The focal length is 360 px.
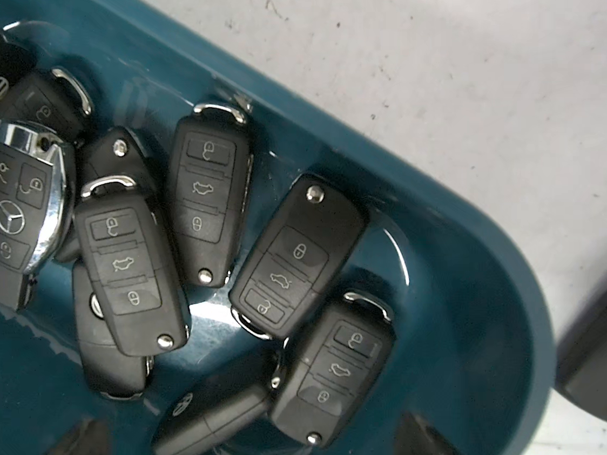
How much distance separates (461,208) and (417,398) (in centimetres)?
7.7

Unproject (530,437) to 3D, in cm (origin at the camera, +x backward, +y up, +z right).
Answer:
(-10.1, -5.0, 5.6)

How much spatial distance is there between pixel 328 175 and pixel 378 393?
87 millimetres

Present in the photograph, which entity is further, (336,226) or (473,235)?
(336,226)

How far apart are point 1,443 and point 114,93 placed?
0.447 ft

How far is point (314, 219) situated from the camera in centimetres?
13.8

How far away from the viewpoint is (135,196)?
0.124m

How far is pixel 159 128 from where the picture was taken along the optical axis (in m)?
0.147

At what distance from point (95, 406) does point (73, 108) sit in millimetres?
120

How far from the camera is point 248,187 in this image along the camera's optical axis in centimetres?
14.2

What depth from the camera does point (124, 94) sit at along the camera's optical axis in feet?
0.474

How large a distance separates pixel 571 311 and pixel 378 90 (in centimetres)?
11.4

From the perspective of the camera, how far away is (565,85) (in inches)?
5.78

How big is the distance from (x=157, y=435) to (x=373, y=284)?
11.0 cm

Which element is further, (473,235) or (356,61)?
(356,61)

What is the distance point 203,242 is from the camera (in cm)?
14.0

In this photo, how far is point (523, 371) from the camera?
0.334 ft

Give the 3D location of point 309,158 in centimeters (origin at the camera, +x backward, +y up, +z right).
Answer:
(-14.7, 2.5, 0.1)

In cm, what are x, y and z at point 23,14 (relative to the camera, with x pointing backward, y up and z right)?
(-13.5, 8.2, -11.6)

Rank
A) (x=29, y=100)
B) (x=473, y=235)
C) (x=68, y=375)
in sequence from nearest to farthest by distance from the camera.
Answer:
1. (x=473, y=235)
2. (x=29, y=100)
3. (x=68, y=375)

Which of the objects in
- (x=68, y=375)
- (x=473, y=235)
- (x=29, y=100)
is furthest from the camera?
(x=68, y=375)

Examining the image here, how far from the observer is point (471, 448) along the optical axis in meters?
0.110
